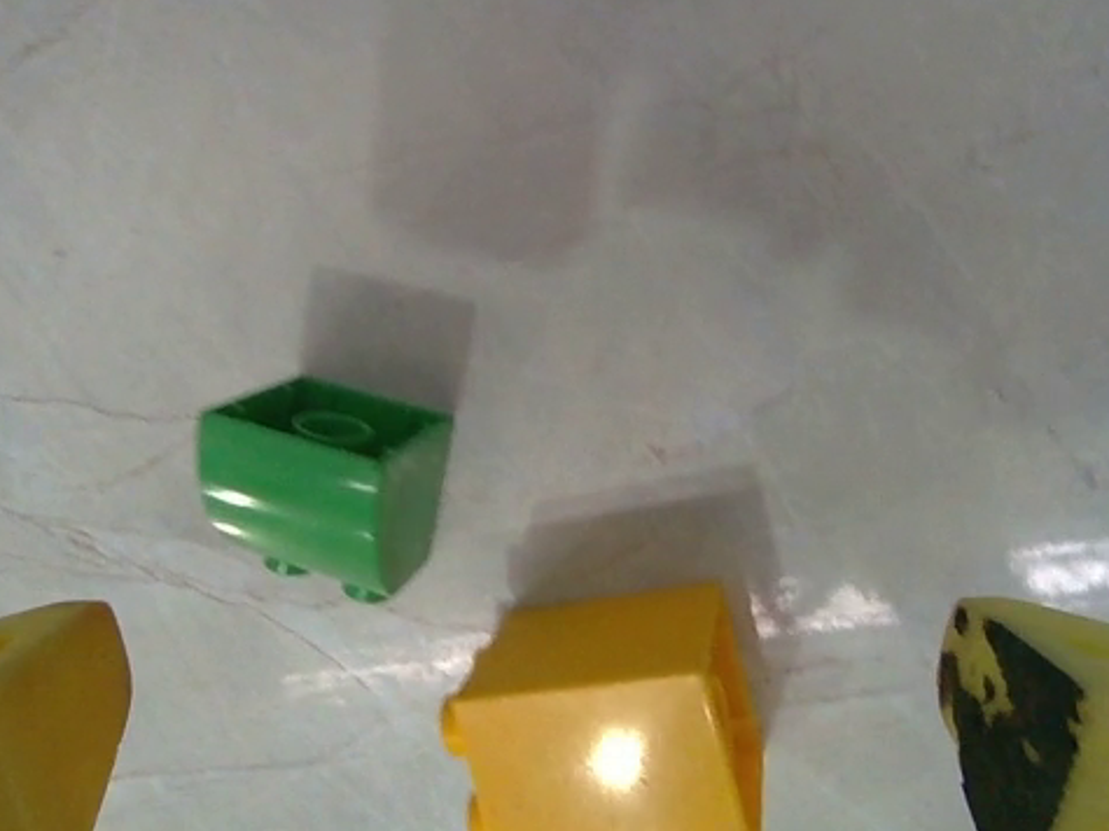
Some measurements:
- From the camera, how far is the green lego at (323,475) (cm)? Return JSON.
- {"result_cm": 13.6}
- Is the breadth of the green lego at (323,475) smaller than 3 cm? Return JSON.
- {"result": false}
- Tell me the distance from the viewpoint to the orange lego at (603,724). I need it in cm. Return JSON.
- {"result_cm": 13.1}
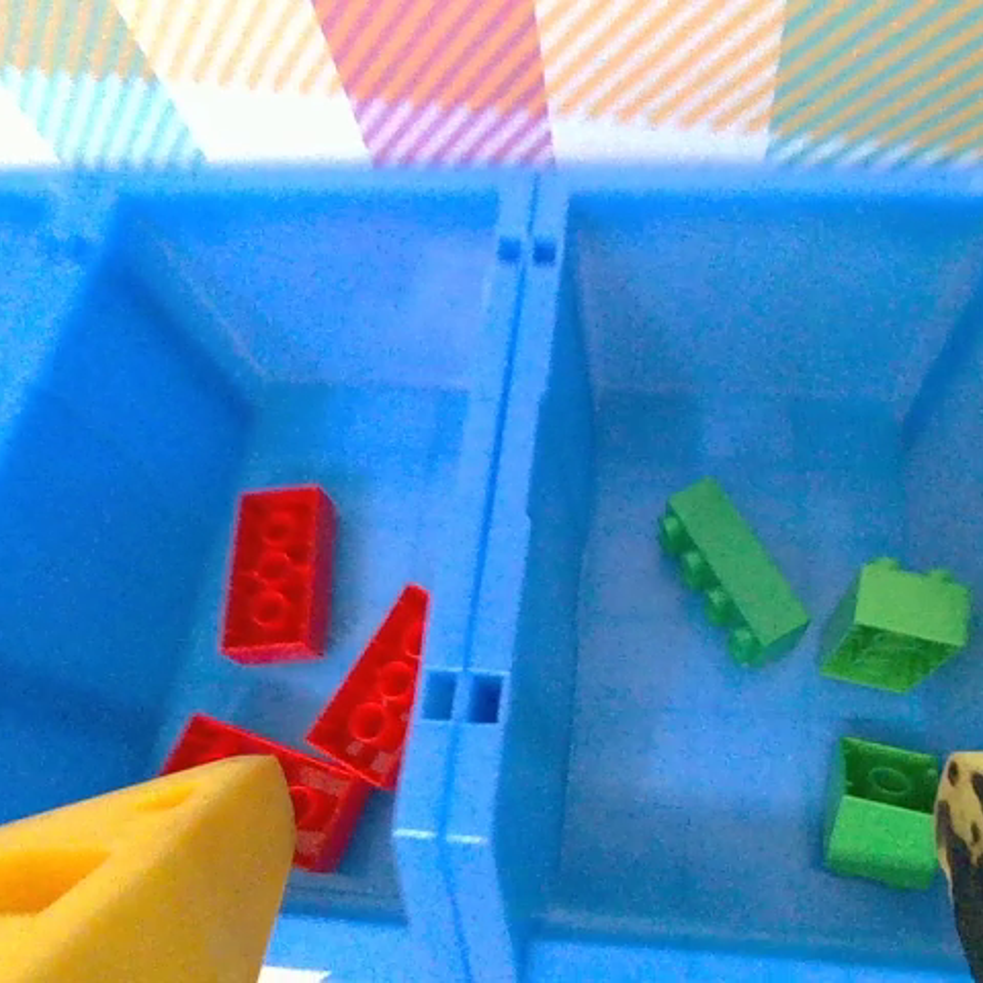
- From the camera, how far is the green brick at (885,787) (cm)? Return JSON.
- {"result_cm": 26.2}
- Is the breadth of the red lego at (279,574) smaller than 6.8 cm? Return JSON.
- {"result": true}
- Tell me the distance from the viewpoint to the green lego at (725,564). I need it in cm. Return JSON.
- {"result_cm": 28.1}
